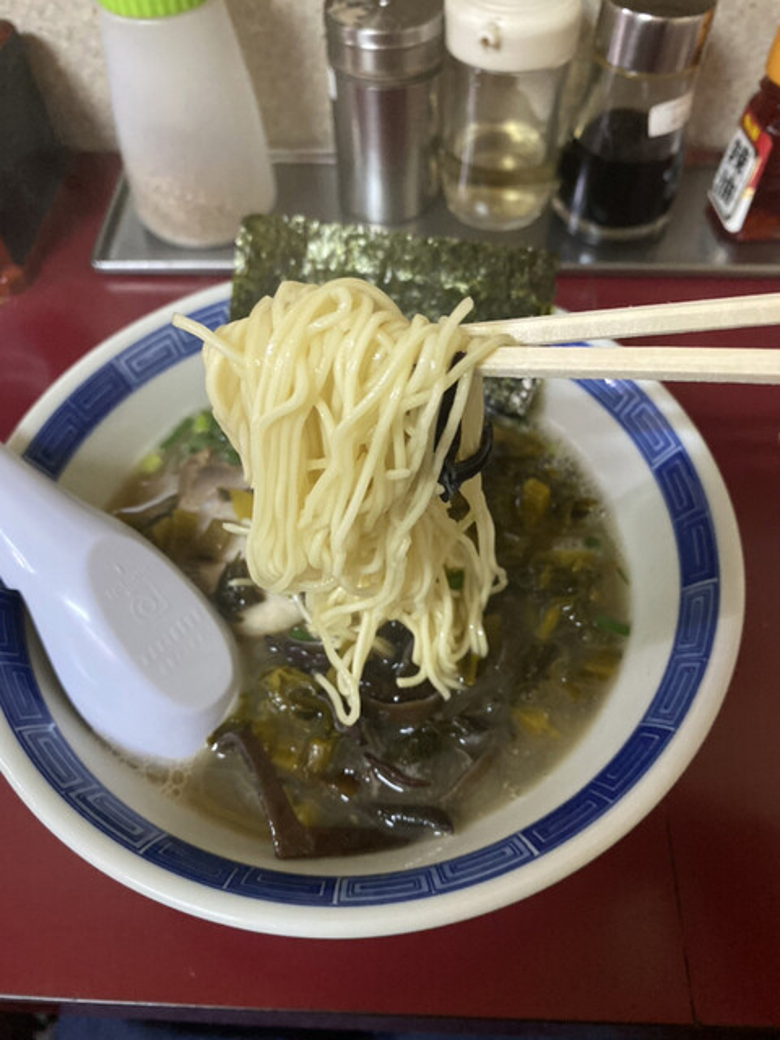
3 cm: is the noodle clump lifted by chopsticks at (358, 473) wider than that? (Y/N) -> Y.
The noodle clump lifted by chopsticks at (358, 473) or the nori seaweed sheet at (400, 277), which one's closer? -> The noodle clump lifted by chopsticks.
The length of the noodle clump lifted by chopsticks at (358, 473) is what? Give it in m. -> 0.108 m.
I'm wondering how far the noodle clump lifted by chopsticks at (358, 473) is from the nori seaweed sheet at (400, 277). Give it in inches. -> 4.6 in.
